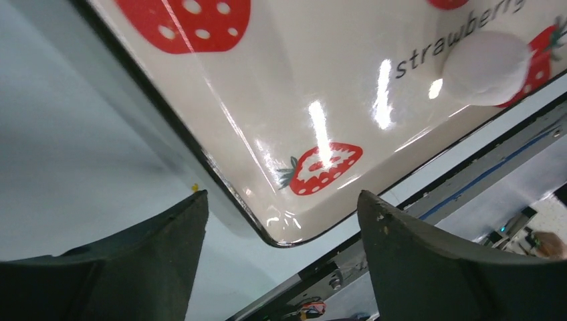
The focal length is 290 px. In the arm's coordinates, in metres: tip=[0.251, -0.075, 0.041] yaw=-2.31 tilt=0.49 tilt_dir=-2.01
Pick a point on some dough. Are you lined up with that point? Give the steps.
Dough: at (487, 67)
Where the gripper would land: (257, 160)
Error right in the picture ~ 0.140 m
Error up in the picture ~ 0.041 m
Picture right, in the arm's axes = (cos(yaw), sin(yaw)) = (cos(-2.31), sin(-2.31)) = (-0.674, -0.739)
Picture up, in the arm's axes = (-sin(yaw), cos(yaw)) = (0.739, -0.674)
Move = error right * picture right + error up * picture up = 0.140 * (-0.674, -0.739) + 0.041 * (0.739, -0.674) = (-0.064, -0.131) m
Goal = tip + move = (0.251, -0.075) + (-0.064, -0.131) = (0.187, -0.206) m
Length of the move = sqrt((-0.064)**2 + (-0.131)**2) = 0.146 m
Lined up (within 0.02 m)? 0.146 >= 0.02, so no
